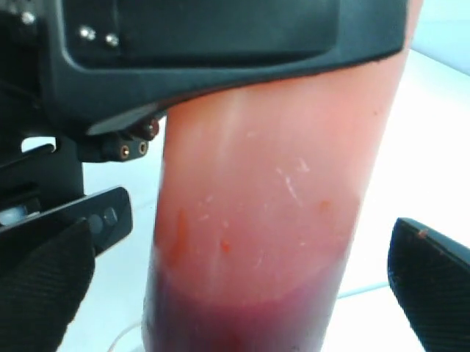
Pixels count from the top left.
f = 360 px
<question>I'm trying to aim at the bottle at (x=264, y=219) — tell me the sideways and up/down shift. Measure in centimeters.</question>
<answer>0.6 cm to the right, then 2.7 cm up</answer>
